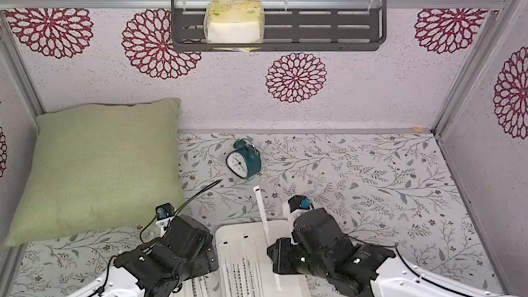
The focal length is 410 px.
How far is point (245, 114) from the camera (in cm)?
124.8
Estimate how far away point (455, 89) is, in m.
1.160
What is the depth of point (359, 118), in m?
1.263
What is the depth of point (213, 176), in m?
1.137
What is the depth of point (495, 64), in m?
1.036
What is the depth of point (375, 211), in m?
1.066
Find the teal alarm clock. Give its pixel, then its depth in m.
(244, 160), 1.082 m
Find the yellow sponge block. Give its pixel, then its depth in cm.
(238, 24), 92.4 cm
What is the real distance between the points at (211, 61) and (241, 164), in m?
0.289
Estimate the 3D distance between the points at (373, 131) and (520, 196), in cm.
42.3
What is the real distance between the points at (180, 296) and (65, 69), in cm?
67.7
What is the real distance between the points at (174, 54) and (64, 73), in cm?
30.5
